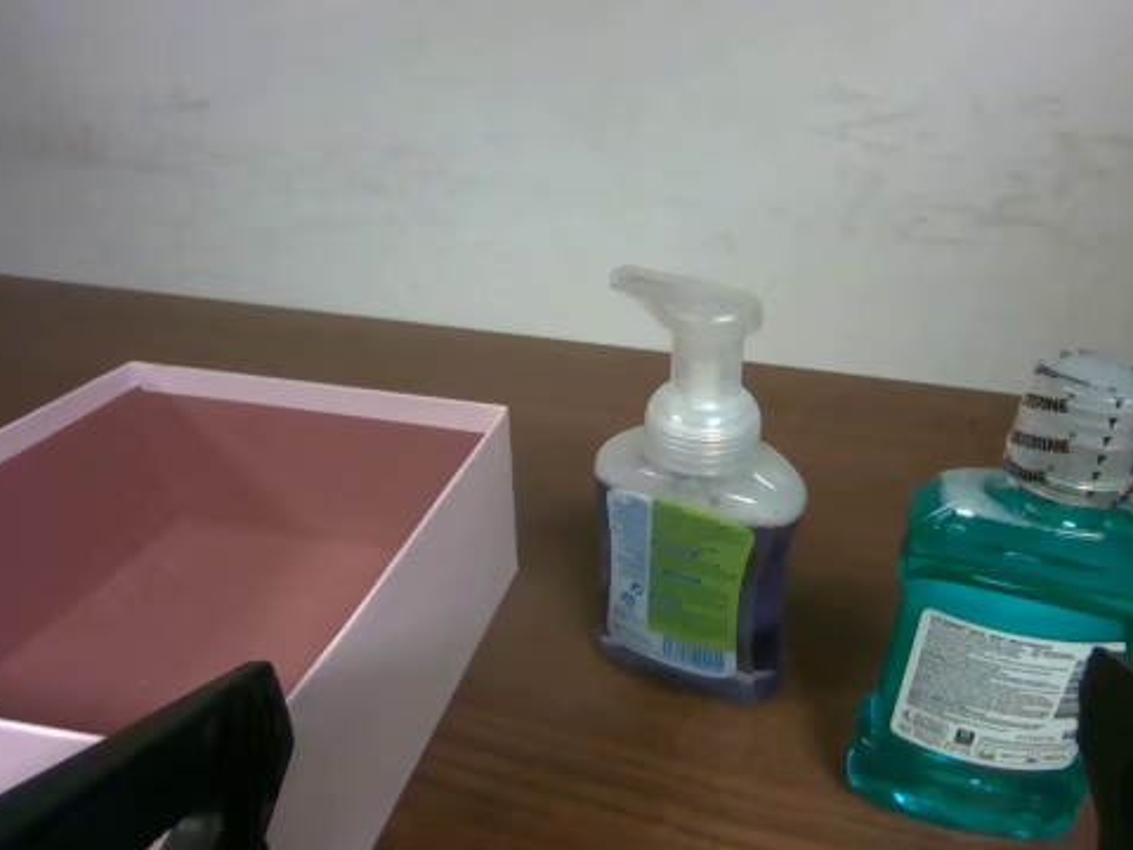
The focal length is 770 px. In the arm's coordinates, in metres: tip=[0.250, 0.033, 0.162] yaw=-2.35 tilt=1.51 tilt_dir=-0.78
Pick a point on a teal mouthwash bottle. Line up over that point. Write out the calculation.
Teal mouthwash bottle: pixel (1018, 626)
Spot straight below the gripper: below the picture
Offset right in the picture ≈ 0.105 m
Offset up in the picture ≈ 0.096 m
Picture right, in the arm's axes = (cos(yaw), sin(yaw)) = (cos(-2.35), sin(-2.35)) = (-0.703, -0.711)
Picture up, in the arm's axes = (-sin(yaw), cos(yaw)) = (0.711, -0.703)
Move = offset right * picture right + offset up * picture up = 0.105 * (-0.703, -0.711) + 0.096 * (0.711, -0.703) = (-0.006, -0.142) m
Target = tip + move = (0.250, 0.033) + (-0.006, -0.142) = (0.244, -0.109) m
Length of the move = sqrt((-0.006)^2 + (-0.142)^2) = 0.142 m
Lined up before moving (within 0.02 m)? 0.142 >= 0.02, so no
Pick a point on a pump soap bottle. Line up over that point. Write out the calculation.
Pump soap bottle: pixel (699, 511)
Spot straight below the gripper: below the picture
Offset right in the picture ≈ 0.017 m
Offset up in the picture ≈ 0.158 m
Picture right, in the arm's axes = (cos(yaw), sin(yaw)) = (cos(-2.35), sin(-2.35)) = (-0.703, -0.711)
Picture up, in the arm's axes = (-sin(yaw), cos(yaw)) = (0.711, -0.703)
Move = offset right * picture right + offset up * picture up = 0.017 * (-0.703, -0.711) + 0.158 * (0.711, -0.703) = (0.100, -0.123) m
Target = tip + move = (0.250, 0.033) + (0.100, -0.123) = (0.350, -0.090) m
Length of the move = sqrt(0.100^2 + (-0.123)^2) = 0.159 m
Lined up before moving (within 0.02 m)? 0.159 >= 0.02, so no
